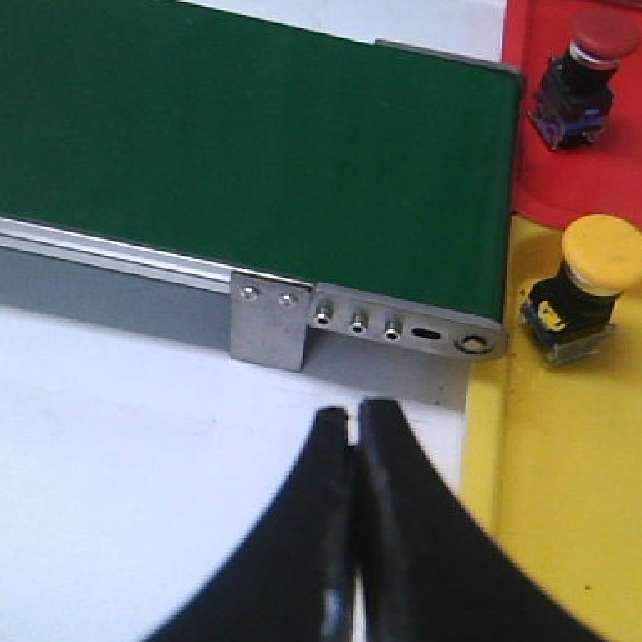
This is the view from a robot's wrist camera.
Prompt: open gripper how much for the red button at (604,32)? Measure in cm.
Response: About 3.4 centimeters.

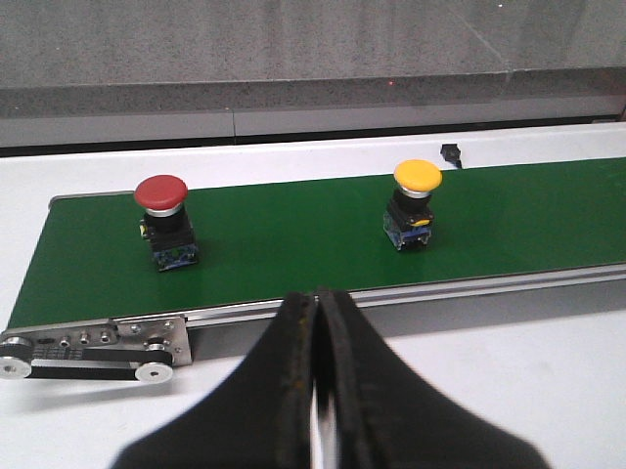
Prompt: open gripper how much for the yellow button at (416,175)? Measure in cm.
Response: About 3.7 centimeters.

